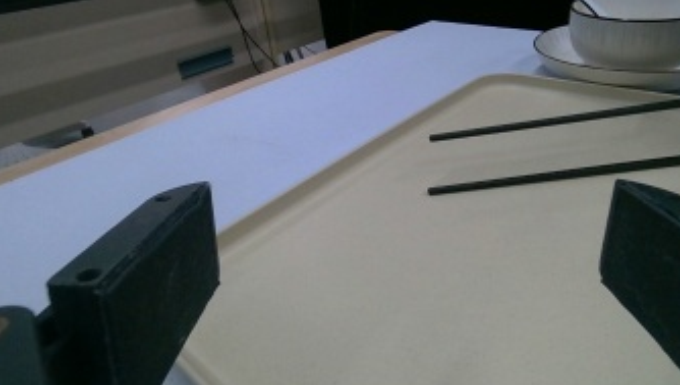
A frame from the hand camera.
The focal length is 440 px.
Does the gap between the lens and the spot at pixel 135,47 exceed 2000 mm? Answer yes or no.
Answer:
no
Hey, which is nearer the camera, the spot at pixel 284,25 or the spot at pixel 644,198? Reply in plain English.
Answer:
Comparing the spot at pixel 284,25 with the spot at pixel 644,198, the nearer to the camera is the spot at pixel 644,198.
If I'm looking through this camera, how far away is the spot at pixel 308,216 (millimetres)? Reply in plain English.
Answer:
Relative to the camera, the spot at pixel 308,216 sits at a depth of 270 mm.
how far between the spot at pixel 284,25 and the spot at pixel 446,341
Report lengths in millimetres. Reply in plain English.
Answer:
Taking depth into account, the spot at pixel 284,25 and the spot at pixel 446,341 are 1514 mm apart.
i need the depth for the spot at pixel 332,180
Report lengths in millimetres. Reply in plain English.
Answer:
The camera's distance to the spot at pixel 332,180 comes out to 298 mm.
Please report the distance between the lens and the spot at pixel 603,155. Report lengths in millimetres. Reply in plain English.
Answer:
The spot at pixel 603,155 is at a depth of 288 mm.
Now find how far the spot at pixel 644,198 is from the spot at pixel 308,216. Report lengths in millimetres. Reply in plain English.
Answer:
Going straight from the spot at pixel 308,216 to the spot at pixel 644,198 covers 204 mm.
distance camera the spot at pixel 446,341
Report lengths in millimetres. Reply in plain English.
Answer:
The spot at pixel 446,341 sits 182 mm from the camera.
